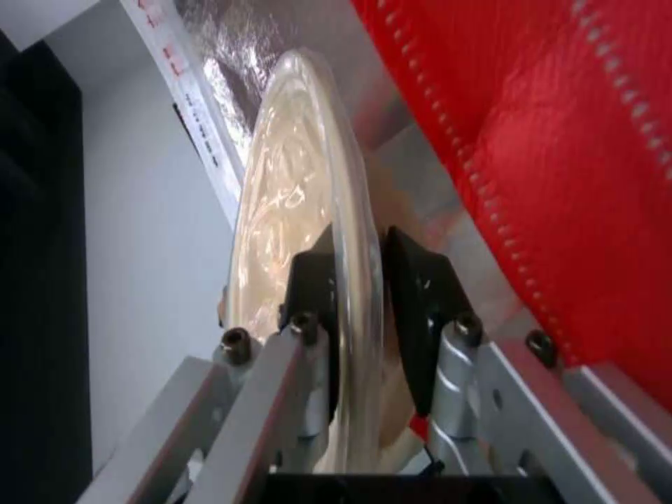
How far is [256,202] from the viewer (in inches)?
7.89

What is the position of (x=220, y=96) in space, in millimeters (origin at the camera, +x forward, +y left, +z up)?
(295, 99, 103)

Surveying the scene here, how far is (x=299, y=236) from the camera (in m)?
0.180

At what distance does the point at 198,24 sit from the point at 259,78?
0.187ft

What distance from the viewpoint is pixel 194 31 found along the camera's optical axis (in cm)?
27.9

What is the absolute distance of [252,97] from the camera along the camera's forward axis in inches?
11.96

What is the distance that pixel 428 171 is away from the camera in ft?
1.162

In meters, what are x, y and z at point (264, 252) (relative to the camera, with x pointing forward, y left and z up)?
(0.193, 0.040, 0.000)

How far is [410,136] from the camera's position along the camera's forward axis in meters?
0.370

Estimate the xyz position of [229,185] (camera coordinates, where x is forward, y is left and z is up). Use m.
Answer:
(0.303, 0.094, 0.046)

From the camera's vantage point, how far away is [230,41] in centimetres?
29.1

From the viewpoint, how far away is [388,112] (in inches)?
14.62

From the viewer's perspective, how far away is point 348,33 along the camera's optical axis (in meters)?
0.335
